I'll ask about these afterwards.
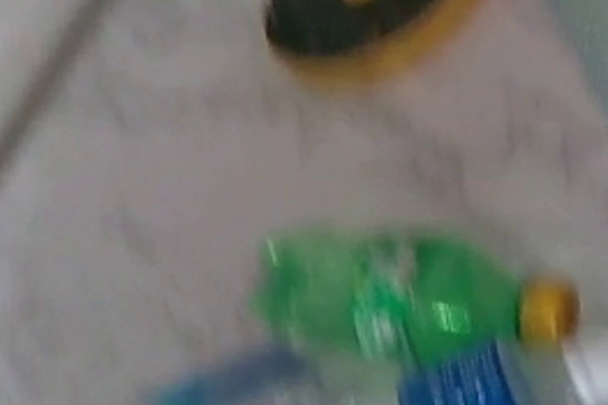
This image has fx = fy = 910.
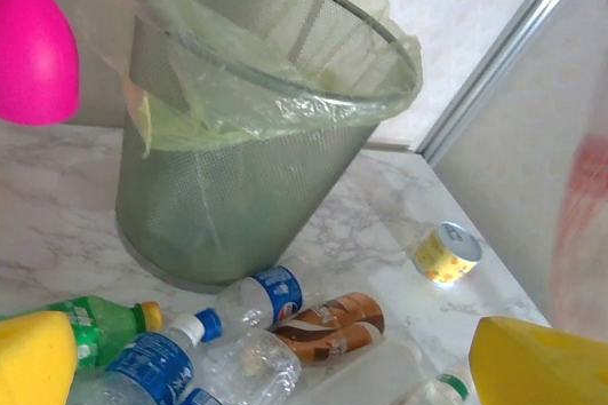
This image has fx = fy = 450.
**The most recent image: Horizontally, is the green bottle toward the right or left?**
left

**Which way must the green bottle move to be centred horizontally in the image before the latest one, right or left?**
left

